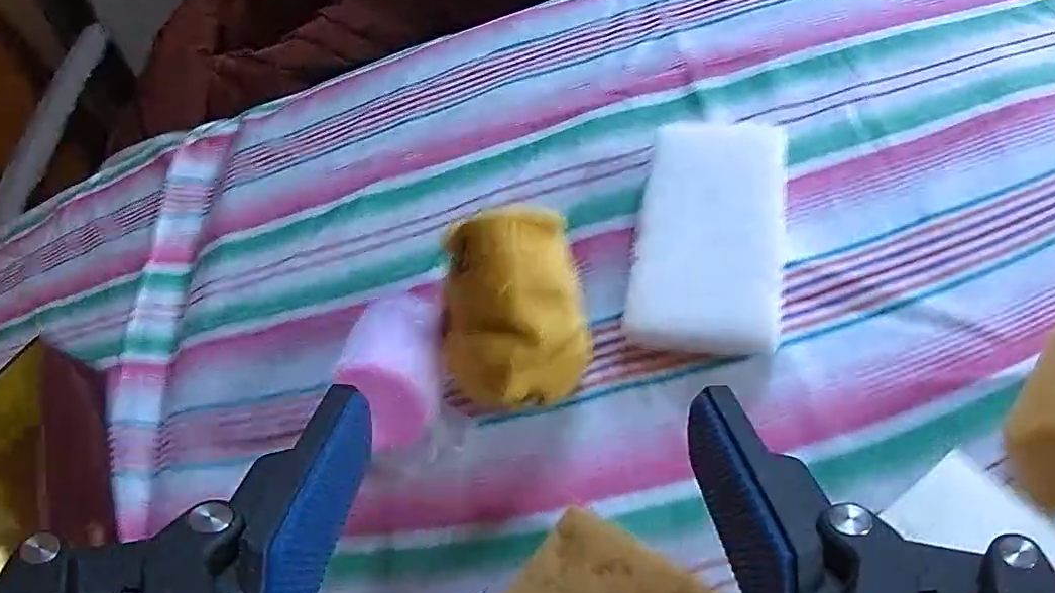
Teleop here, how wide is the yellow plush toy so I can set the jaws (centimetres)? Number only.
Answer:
4.6
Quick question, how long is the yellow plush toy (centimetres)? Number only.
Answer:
6.5
